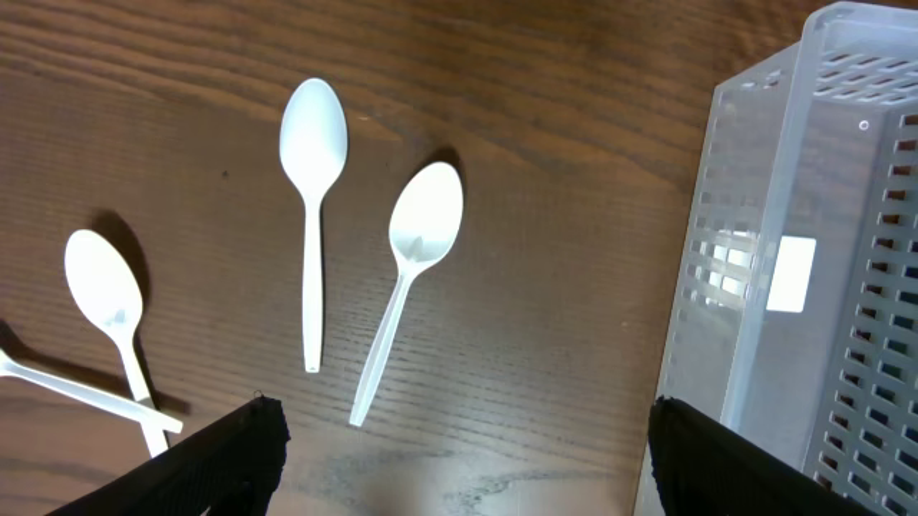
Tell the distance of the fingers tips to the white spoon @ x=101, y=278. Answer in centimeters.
26.2 cm.

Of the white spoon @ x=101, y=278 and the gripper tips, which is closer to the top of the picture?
The white spoon @ x=101, y=278.

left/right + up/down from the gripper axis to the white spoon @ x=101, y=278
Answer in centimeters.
Left: 20.3 cm, then down: 5.2 cm.

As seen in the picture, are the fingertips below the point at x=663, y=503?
No.

